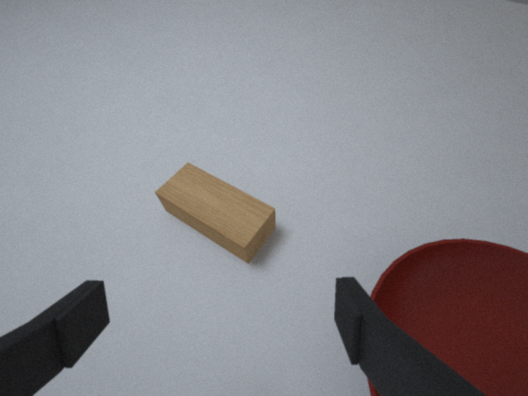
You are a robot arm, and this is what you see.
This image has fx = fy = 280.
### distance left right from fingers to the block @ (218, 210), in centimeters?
It comes to 2.6 cm to the left.

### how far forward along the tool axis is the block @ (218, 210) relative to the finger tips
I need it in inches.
About 5.9 in along the axis.

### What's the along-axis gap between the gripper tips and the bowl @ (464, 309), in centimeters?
Looks like 10.3 cm.

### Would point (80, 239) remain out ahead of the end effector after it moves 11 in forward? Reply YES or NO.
NO

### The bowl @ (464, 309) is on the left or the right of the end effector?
Confirmed: right.

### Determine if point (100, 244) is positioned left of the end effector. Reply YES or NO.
YES

